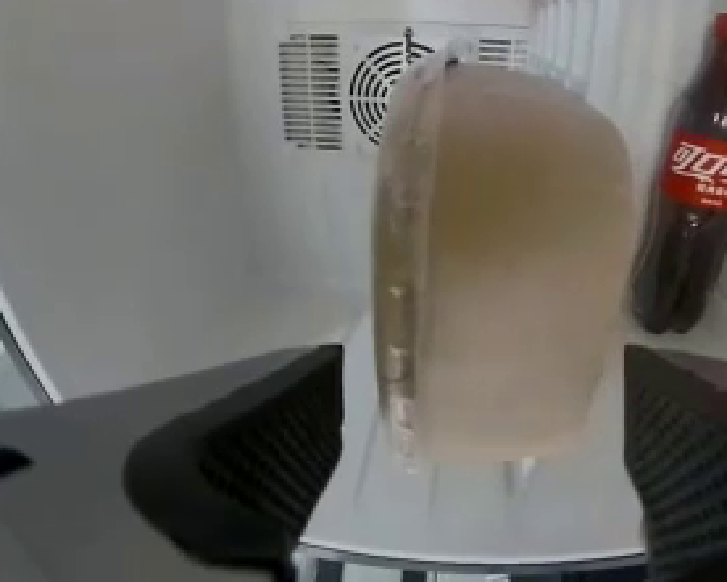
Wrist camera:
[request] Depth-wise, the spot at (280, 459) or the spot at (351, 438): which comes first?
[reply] the spot at (280, 459)
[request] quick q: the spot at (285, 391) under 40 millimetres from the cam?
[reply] no
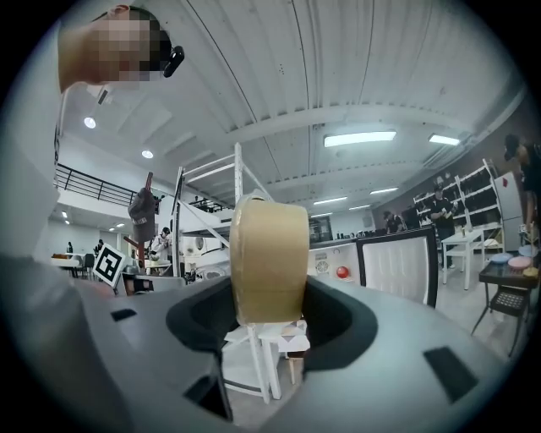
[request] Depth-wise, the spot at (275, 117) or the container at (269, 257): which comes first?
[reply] the container at (269, 257)
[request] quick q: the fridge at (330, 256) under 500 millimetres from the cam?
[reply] no
